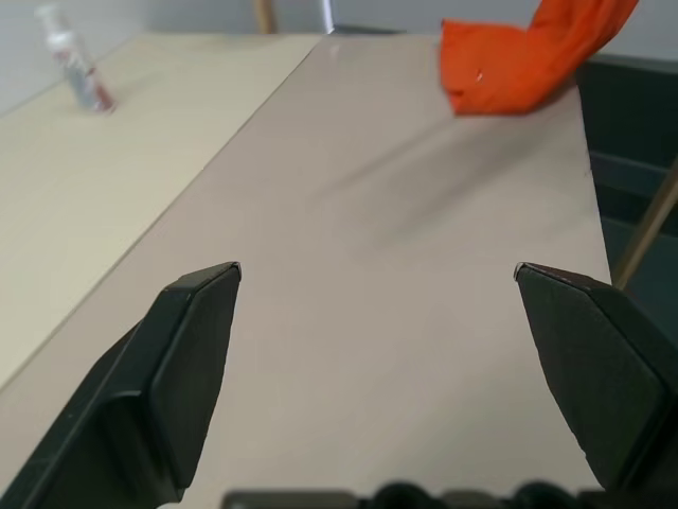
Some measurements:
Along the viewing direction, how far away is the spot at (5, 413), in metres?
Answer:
0.255 metres
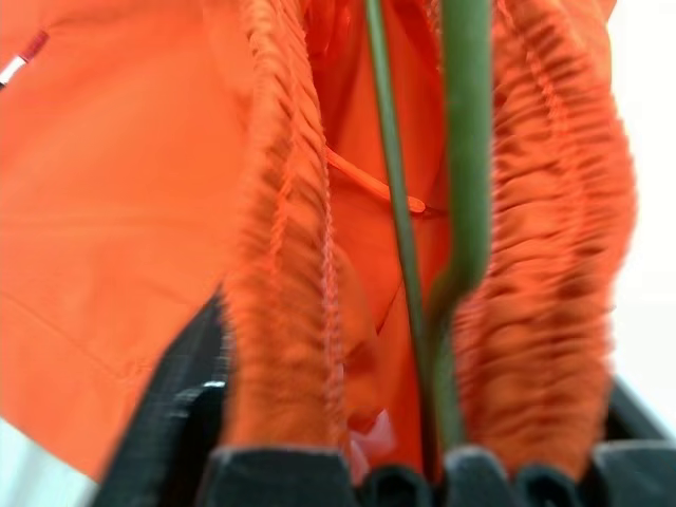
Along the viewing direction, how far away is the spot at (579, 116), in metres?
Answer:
0.072 metres
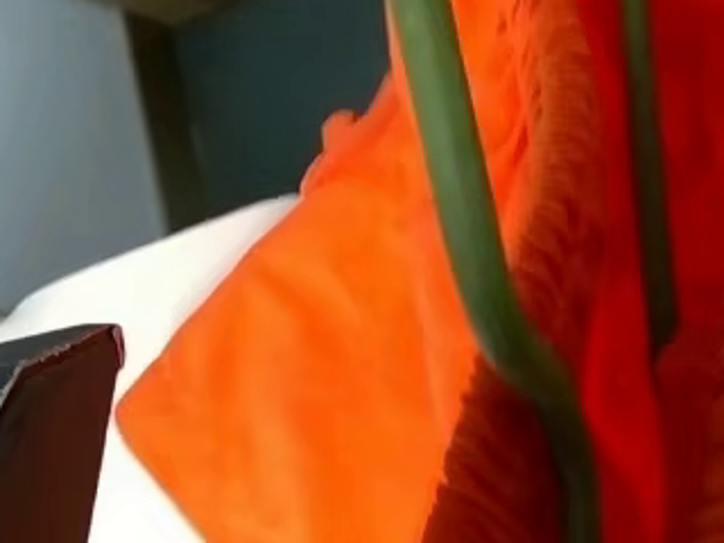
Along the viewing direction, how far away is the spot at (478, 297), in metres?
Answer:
0.071 metres
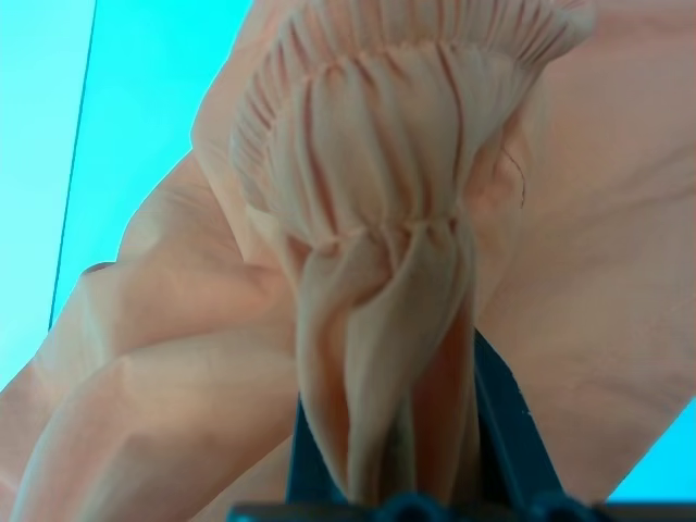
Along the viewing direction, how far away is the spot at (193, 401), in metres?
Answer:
0.097 metres
